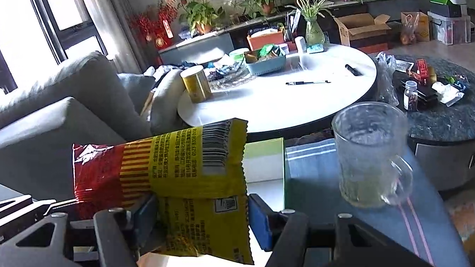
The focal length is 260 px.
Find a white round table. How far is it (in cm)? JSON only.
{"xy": [269, 108], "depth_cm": 68.8}
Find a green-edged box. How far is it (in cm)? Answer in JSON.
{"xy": [265, 148], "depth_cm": 31.1}
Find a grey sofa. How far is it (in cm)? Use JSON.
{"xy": [57, 113], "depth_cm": 46.2}
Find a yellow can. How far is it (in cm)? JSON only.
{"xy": [196, 83], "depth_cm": 86.0}
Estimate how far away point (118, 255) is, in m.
0.064
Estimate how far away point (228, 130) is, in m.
0.137
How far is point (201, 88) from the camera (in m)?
0.868
